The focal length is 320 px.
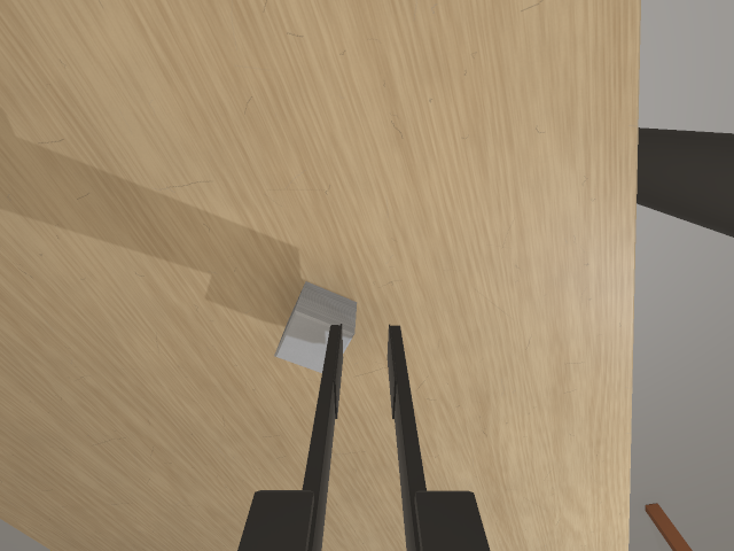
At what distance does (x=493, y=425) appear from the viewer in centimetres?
23.8

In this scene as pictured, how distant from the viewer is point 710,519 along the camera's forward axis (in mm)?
1808

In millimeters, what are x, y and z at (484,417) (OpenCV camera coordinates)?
(86, 104, 235)

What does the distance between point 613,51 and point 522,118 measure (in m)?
0.041

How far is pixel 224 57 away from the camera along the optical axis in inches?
5.34

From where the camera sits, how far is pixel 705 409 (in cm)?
140.7

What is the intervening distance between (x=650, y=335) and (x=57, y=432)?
1.656m

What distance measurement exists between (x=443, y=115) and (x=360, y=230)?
66mm

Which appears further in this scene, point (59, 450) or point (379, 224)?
point (59, 450)

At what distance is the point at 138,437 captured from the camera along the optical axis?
24.9 cm

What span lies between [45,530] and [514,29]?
547mm

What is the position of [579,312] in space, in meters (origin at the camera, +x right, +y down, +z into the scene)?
(0.128, 0.022, 0.192)

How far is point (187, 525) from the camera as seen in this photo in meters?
0.307

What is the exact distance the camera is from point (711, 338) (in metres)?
1.231

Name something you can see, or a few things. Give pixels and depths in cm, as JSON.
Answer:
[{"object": "cube", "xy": [315, 326], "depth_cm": 15.9}]

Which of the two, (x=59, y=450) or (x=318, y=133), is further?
(x=59, y=450)

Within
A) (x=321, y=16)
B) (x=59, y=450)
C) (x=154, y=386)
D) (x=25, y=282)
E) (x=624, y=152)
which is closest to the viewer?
(x=321, y=16)

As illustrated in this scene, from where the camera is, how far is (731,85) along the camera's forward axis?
0.851 metres
